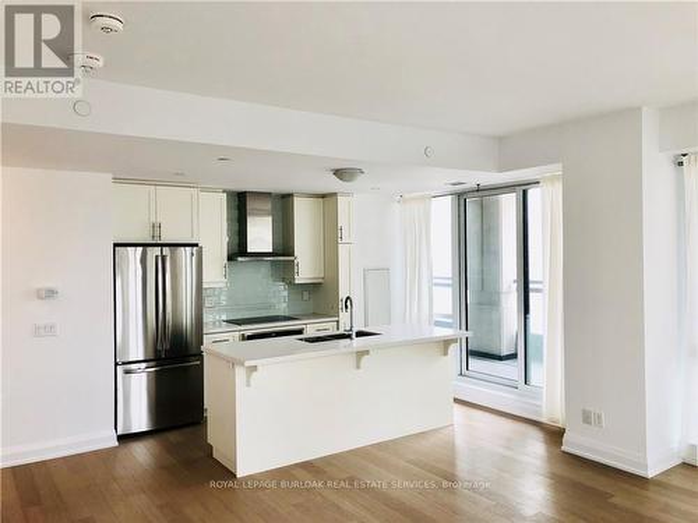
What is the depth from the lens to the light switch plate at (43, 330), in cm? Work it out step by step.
Edges: (33, 330), (57, 330)
Real size across the line of sight ≈ 19.7 cm
Apparent size = 57 - 33 = 24 px
Focal length ≈ 550 px
Distance = focal length × real size / apparent size = 550 × 19.7 / 24 = 451.5 cm
